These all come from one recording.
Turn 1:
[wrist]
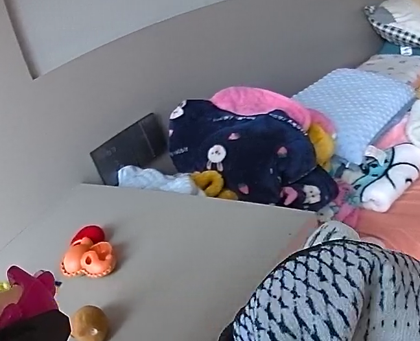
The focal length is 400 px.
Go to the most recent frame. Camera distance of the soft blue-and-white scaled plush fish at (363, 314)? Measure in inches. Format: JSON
{"value_in": 4.1}
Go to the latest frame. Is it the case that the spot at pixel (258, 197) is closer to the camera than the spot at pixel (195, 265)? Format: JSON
{"value": false}
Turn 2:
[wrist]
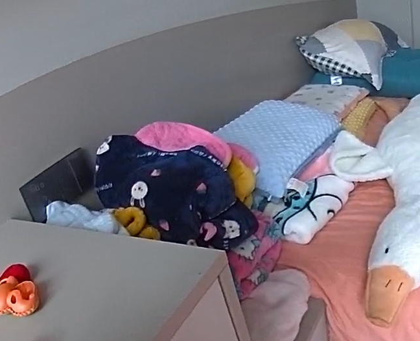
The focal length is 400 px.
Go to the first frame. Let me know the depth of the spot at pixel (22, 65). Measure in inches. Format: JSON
{"value_in": 24.9}
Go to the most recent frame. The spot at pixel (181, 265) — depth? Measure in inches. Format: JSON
{"value_in": 16.3}
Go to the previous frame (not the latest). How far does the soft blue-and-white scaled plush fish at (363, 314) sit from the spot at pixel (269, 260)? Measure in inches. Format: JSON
{"value_in": 10.1}
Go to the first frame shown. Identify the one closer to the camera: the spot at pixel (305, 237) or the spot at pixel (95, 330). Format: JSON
{"value": "spot at pixel (95, 330)"}
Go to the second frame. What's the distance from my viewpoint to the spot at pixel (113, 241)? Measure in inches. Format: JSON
{"value_in": 19.8}
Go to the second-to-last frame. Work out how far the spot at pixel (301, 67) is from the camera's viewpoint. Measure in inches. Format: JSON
{"value_in": 49.5}
